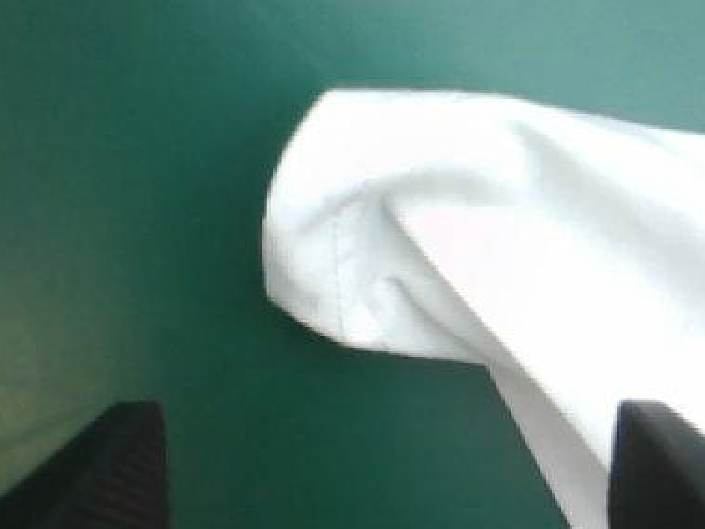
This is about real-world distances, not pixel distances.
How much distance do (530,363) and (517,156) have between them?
3.9cm

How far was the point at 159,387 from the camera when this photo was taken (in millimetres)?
176

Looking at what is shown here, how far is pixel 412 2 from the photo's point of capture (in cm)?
16.1

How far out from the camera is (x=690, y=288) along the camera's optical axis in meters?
0.17

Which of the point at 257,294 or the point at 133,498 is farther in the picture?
the point at 257,294

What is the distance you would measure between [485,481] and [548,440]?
0.049ft

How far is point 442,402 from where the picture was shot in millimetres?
176

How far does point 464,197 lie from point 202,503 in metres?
0.08

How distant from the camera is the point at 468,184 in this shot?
0.528 ft

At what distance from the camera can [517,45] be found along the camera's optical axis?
0.16m

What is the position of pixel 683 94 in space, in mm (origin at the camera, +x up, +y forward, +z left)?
(31, 164, -60)

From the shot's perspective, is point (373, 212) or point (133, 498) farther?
point (373, 212)

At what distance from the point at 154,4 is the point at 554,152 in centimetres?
7.5

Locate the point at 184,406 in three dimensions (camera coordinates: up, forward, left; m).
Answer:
(-0.027, 0.176, 0.031)

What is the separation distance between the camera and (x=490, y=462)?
0.586 ft

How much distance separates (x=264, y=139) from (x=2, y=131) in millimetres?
46

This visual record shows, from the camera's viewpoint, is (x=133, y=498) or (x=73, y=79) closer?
(x=133, y=498)

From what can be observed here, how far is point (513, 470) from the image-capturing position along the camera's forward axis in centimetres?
17.9

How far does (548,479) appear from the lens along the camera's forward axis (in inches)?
6.97

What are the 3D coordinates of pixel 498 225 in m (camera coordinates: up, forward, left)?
(0.007, 0.166, -0.026)

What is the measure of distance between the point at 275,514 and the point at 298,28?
92 millimetres
